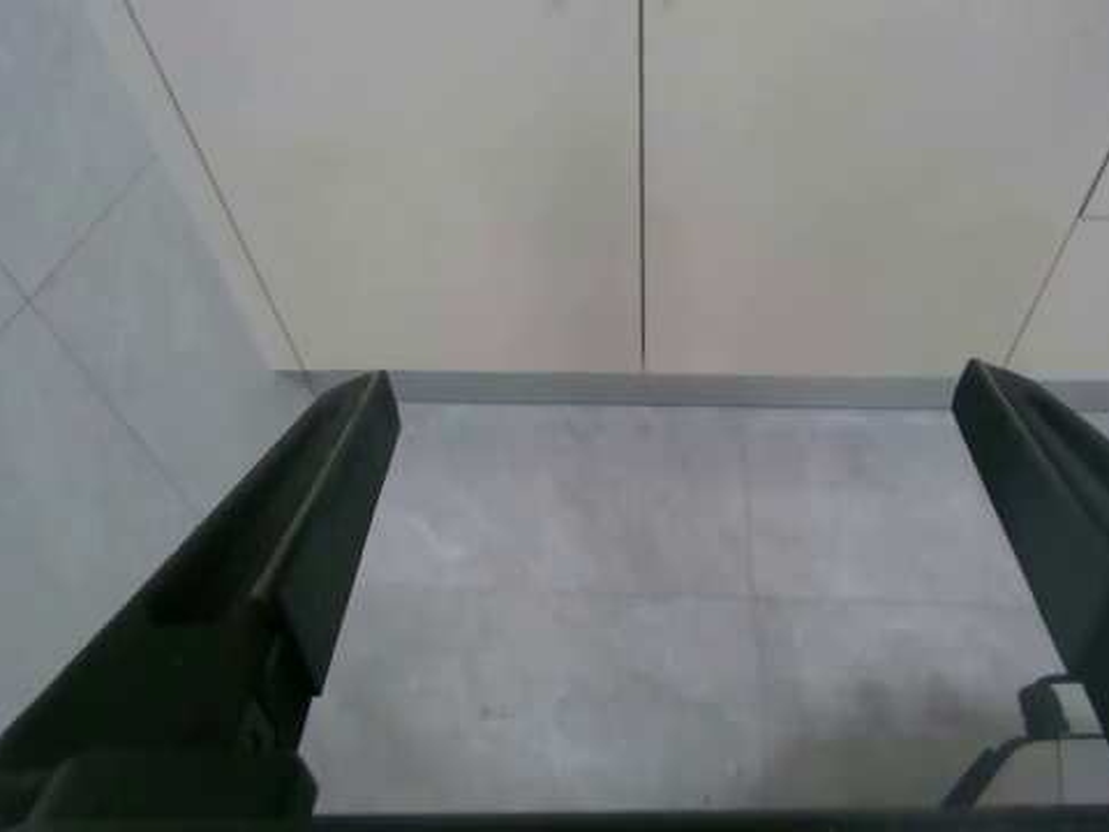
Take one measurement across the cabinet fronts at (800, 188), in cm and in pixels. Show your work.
Real span ~ 42.2 cm
Edges: (645, 188), (1087, 188)
Apparent span = 1087 - 645 = 442 px
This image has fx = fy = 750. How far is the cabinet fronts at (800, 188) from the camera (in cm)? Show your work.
Distance from the camera = focal length * real span / apparent span = 750 * 42.2 / 442 = 71.6 cm
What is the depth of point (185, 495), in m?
0.755
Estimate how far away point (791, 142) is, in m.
0.685
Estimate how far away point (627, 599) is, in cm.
86.6
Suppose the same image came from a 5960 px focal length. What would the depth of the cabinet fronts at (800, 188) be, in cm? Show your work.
Distance from the camera = focal length * real span / apparent span = 5960 * 42.2 / 442 = 569.0 cm
